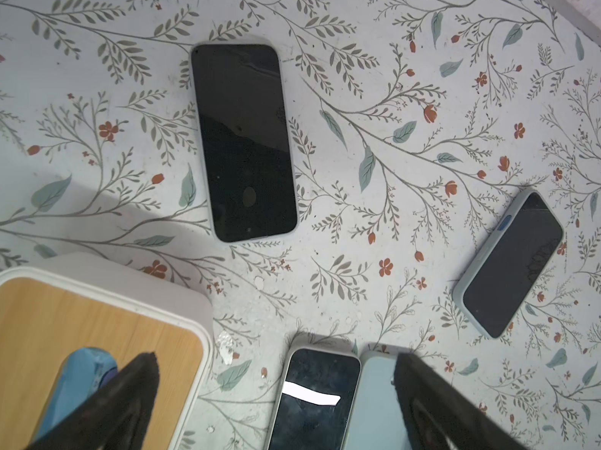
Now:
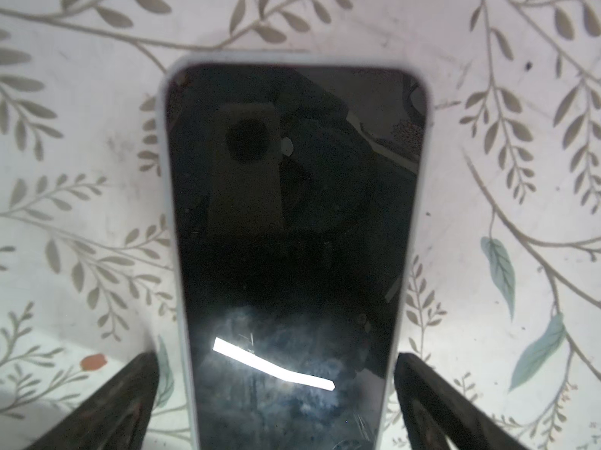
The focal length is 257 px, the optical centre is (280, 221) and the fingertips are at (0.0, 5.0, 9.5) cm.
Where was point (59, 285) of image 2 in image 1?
[145, 137]
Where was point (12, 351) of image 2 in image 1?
[120, 173]
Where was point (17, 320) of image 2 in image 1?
[125, 156]
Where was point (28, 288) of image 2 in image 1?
[131, 140]
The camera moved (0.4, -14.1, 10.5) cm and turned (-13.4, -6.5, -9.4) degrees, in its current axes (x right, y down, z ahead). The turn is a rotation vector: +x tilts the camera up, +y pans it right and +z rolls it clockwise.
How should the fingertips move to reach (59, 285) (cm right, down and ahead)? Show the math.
Match in image 1: (145, 137)
Lens distortion: small
Corrected for the turn = (145, 137) rotated by (13.4, 6.5, 9.4) degrees = (188, 49)
Shift in y = 49 − 285 = -236 px
Pixels from centre = 49 − 221 = -172 px
Depth = (focal length × move down − pixels from centre × move ahead) ÷ shift = (257 × (-14.1) − (-172) × 10.5) ÷ (-236) = (-3623.7 − (-1806)) ÷ (-236) = -1817.7 ÷ (-236) = 7.7 cm
Right of the camera = (x − centre x) × depth ÷ focal length = (59 − 280) × 7.7 ÷ 257 = -6.6 cm
Down from the camera = (y − centre y) × depth ÷ focal length = (285 − 221) × 7.7 ÷ 257 = 1.9 cm
From the fingertips = (right, down, depth) − fingertips = (-6.6, 1.9, 7.7) − (0.0, 5.0, 9.5) = (-6.6, -3.1, -1.8) cm
Between the fingers? no
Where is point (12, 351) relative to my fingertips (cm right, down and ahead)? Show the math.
Match in image 1: (120, 173)
Lens distortion: small
Corrected for the turn = (120, 173) rotated by (13.4, 6.5, 9.4) degrees = (161, 87)
Shift in y = 87 − 351 = -264 px
Pixels from centre = 87 − 221 = -134 px
Depth = (focal length × move down − pixels from centre × move ahead) ÷ shift = (257 × (-14.1) − (-134) × 10.5) ÷ (-264) = (-3623.7 − (-1407)) ÷ (-264) = -2216.7 ÷ (-264) = 8.4 cm
Right of the camera ≈ -8.8 cm
Down from the camera ≈ 4.0 cm
From the fingertips = (right, down, depth) − fingertips = (-8.8, 4.0, 8.4) − (0.0, 5.0, 9.5) = (-8.8, -1.0, -1.1) cm
Between the fingers? no
